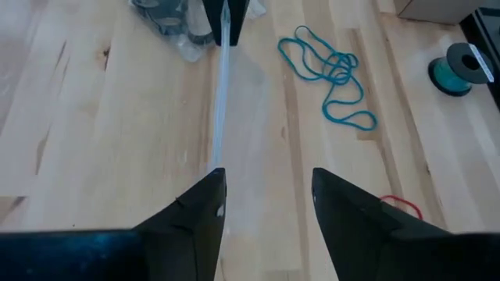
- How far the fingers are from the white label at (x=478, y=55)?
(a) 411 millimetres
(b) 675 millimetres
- a
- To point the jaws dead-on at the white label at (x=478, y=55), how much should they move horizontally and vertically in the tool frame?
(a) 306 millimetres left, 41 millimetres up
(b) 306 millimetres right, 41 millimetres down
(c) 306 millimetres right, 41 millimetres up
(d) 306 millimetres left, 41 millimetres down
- c
